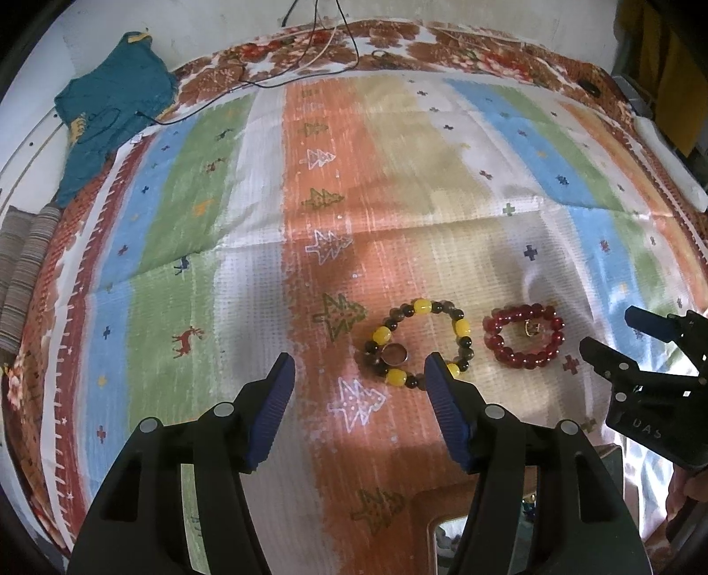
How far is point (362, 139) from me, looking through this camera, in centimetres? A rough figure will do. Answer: It's 31 centimetres away.
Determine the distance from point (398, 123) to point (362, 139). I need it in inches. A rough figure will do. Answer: 3 inches or so.
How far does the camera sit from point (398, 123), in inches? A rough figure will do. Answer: I'd estimate 13 inches.
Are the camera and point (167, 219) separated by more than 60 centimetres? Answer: No.
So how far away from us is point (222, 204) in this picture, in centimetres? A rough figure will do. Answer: It's roughly 27 centimetres from the lens.
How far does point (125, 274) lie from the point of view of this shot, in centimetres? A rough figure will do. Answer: Around 23 centimetres.
